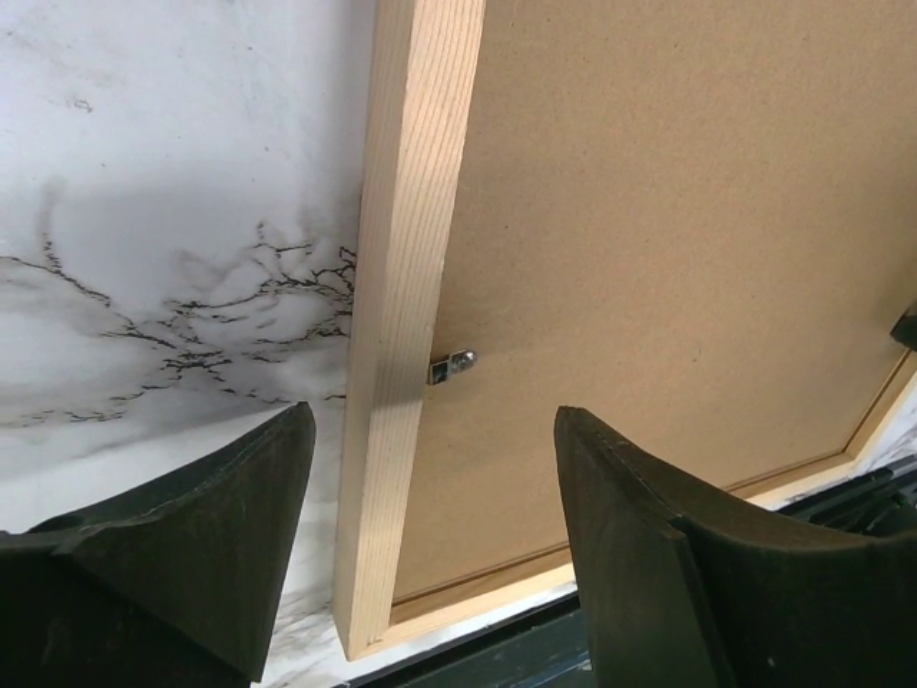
How far are the gripper fingertips from the small metal clip? No need to be exact.
3 cm
